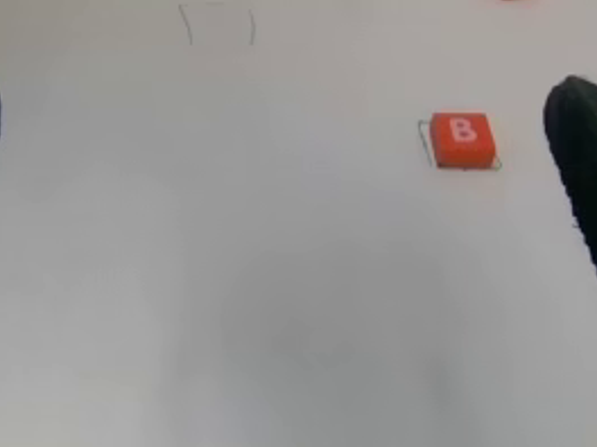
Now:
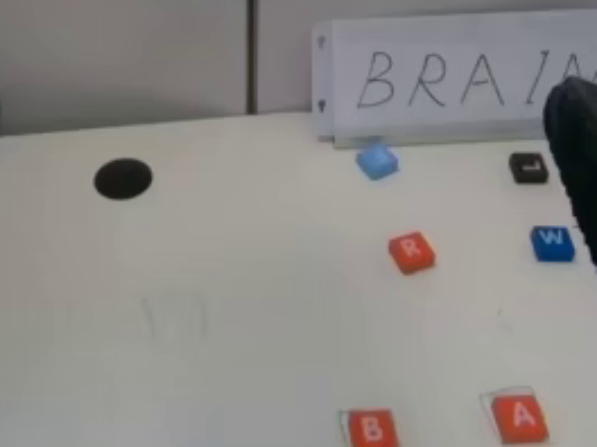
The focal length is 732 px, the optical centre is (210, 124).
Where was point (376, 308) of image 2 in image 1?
[467, 28]
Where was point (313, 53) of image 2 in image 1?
out of view
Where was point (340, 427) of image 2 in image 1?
[419, 135]
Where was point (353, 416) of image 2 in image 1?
[438, 119]
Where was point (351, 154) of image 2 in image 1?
out of view
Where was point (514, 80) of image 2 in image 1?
out of view
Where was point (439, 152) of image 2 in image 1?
out of view
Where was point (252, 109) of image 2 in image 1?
out of view
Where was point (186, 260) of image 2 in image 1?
out of view
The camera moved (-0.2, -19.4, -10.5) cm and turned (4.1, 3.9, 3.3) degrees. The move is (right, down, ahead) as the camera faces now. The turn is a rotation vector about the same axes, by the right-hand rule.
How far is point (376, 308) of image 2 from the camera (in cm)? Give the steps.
Same point in image 1: (467, 28)
Lens distortion: small
Corrected for the turn = (467, 28) rotated by (-4.1, -3.9, -3.3) degrees = (406, 70)
Shift in y = 70 - 308 = -238 px
Pixels from centre = 70 - 124 = -54 px
Depth = (focal length * move down - pixels from centre * move ahead) / shift = (732 * (-19.4) - (-54) * (-10.5)) / (-238) = (-14200.8 - 567) / (-238) = -14767.8 / (-238) = 62.0 cm
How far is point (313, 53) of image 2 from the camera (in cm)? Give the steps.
Same point in image 1: out of view, so can't triangulate
Estimated depth ≈ 75.2 cm
